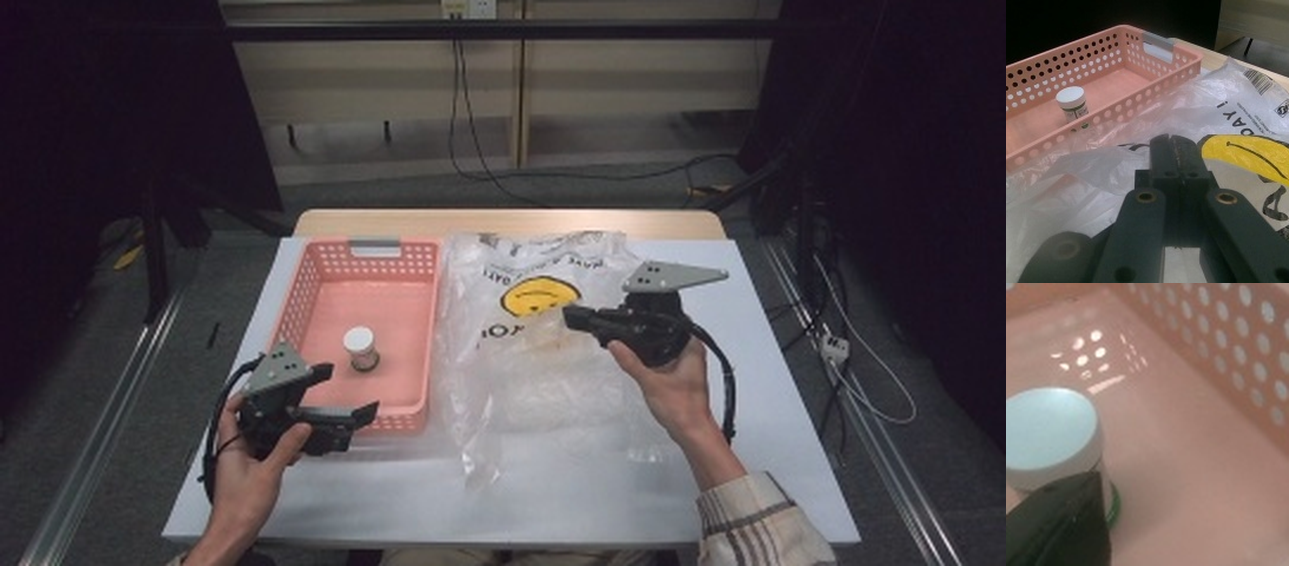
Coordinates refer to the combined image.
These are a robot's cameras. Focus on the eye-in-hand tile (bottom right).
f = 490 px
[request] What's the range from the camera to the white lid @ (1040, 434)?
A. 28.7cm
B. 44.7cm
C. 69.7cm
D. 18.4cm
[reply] D. 18.4cm
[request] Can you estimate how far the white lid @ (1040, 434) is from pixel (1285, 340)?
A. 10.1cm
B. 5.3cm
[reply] A. 10.1cm
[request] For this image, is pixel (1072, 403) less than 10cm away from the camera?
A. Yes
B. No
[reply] B. No
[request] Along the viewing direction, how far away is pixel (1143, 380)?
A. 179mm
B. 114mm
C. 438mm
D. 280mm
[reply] D. 280mm
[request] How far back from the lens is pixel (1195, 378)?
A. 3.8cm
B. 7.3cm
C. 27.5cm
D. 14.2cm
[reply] C. 27.5cm
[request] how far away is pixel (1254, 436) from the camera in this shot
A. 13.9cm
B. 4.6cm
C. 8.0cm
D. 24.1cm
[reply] D. 24.1cm
